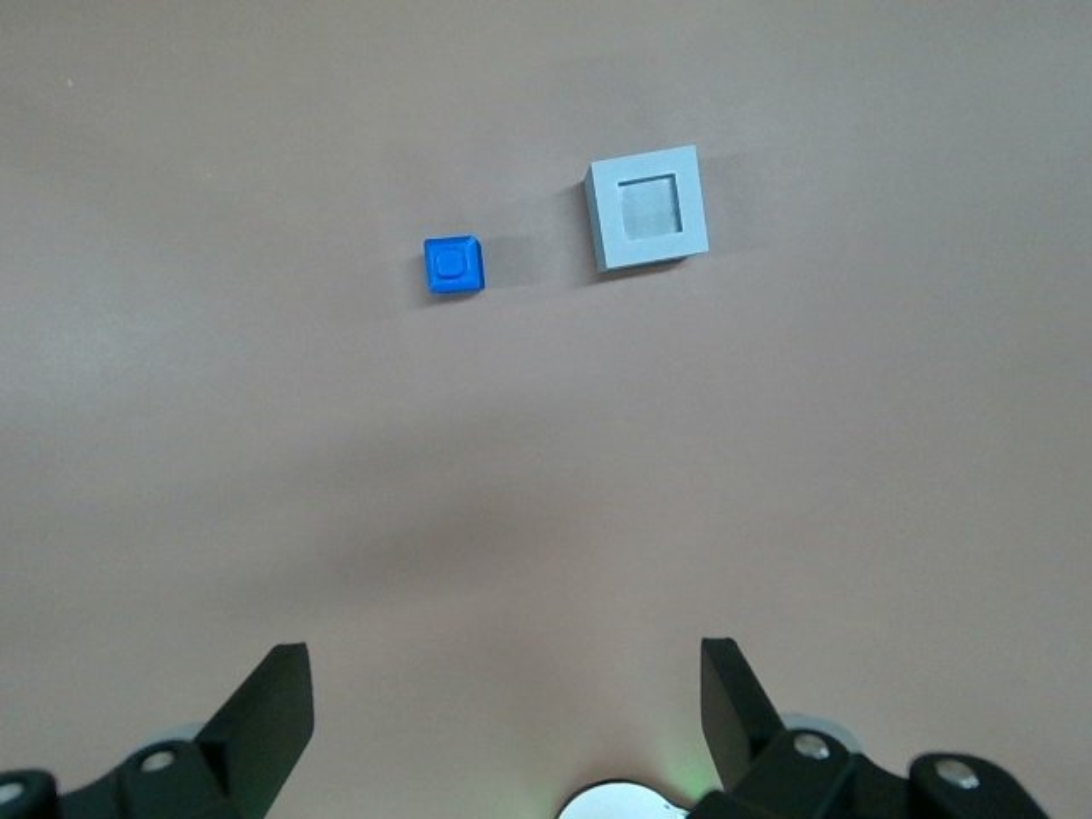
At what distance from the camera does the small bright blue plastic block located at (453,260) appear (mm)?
562 mm.

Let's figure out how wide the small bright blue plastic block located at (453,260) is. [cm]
4.8 cm.

